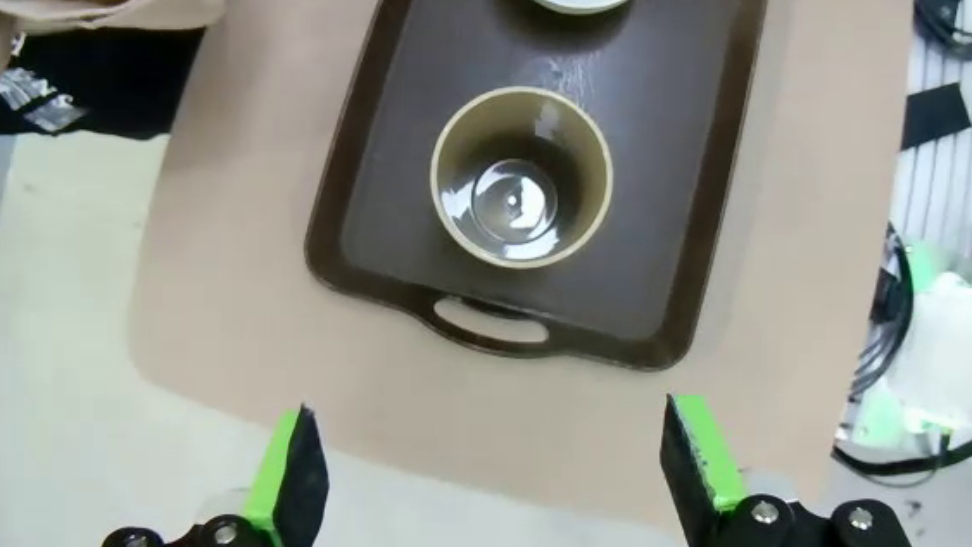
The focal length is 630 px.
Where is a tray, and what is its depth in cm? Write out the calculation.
Pixel: (658, 66)
Edge pixels: (364, 50), (736, 143)
Size in pixels = √((736 − 364)² + (143 − 50)²) = 383 px
True size ≈ 28.5 cm
Depth = focal length × true size / size in pixels = 630 × 28.5 / 383 = 46.9 cm
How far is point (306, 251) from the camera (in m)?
0.433
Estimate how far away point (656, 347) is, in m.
0.458
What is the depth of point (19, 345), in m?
1.272
